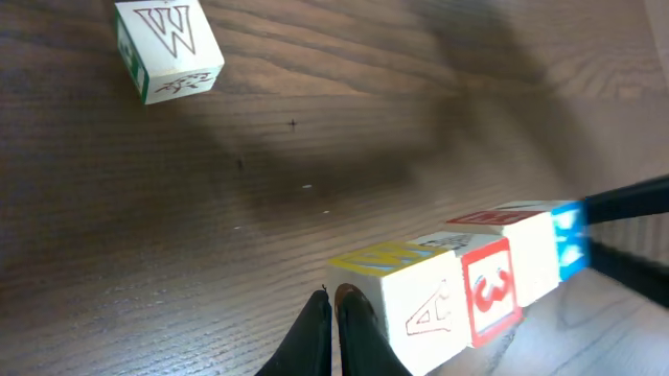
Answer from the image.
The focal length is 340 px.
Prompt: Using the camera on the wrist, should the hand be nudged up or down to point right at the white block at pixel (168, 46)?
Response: Up

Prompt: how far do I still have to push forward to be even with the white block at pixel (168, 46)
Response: 6.8 centimetres

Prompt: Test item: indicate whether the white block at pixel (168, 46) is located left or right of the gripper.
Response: Left

